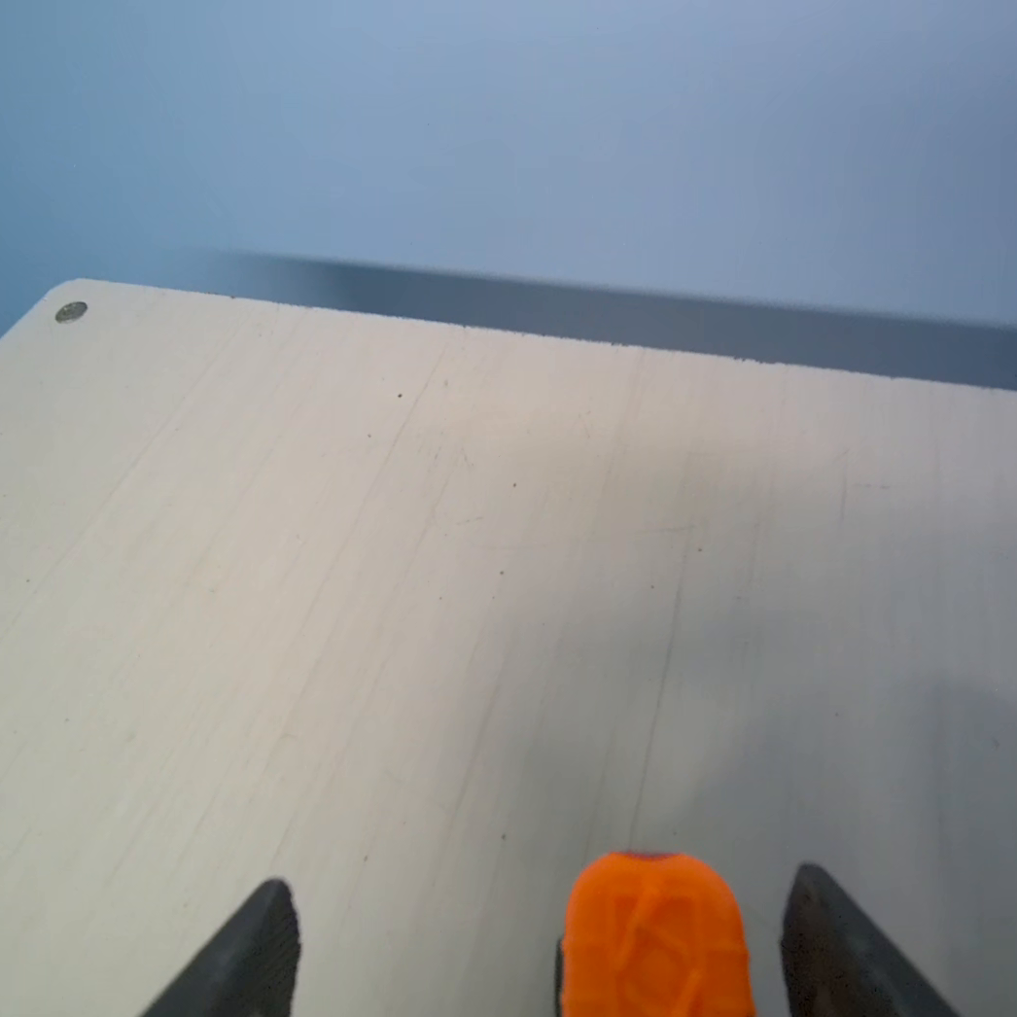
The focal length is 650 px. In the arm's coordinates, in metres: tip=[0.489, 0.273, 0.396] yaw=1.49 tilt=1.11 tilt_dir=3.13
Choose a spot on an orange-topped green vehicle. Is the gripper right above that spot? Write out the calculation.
Orange-topped green vehicle: pixel (654, 990)
Where the gripper would land: (535, 939)
Offset right in the picture ≈ 0.019 m
Offset up in the picture ≈ -0.011 m
Picture right, in the arm's axes = (cos(yaw), sin(yaw)) = (cos(1.49), sin(1.49)) = (0.081, 0.997)
Picture up, in the arm's axes = (-sin(yaw), cos(yaw)) = (-0.997, 0.081)
Move = offset right × picture right + offset up × picture up = 0.019 × (0.081, 0.997) + (-0.011) × (-0.997, 0.081) = (0.013, 0.018) m
New position = tip + move = (0.489, 0.273) + (0.013, 0.018) = (0.502, 0.291) m
Distance to move = √(0.013² + 0.018²) = 0.022 m
Lined up (within 0.02 m)? 0.022 ≥ 0.02, so no
